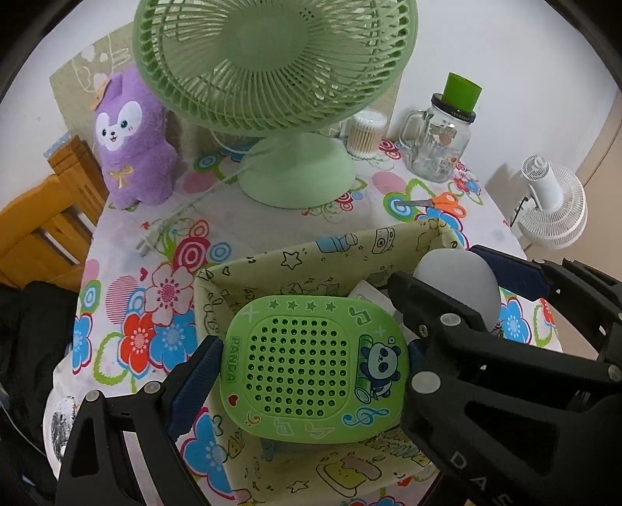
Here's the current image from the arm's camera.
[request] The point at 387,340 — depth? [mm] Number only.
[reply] 108
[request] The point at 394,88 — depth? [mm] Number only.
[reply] 318
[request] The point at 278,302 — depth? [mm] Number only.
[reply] 119
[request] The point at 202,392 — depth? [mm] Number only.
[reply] 83
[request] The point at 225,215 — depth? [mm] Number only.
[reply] 288
